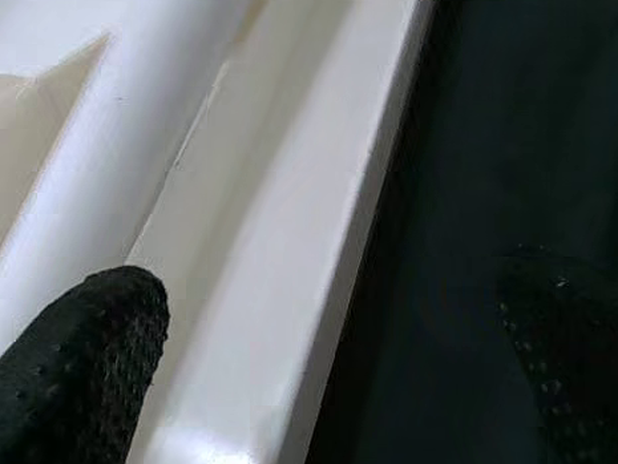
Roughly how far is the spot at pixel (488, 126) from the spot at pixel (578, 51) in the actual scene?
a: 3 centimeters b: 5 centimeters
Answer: b
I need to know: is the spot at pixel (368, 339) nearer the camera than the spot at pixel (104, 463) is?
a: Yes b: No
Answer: b
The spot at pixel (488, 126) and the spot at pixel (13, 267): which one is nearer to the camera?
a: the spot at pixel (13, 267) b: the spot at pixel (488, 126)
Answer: a
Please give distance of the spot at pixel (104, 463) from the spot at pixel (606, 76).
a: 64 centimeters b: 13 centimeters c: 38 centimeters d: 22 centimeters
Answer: d
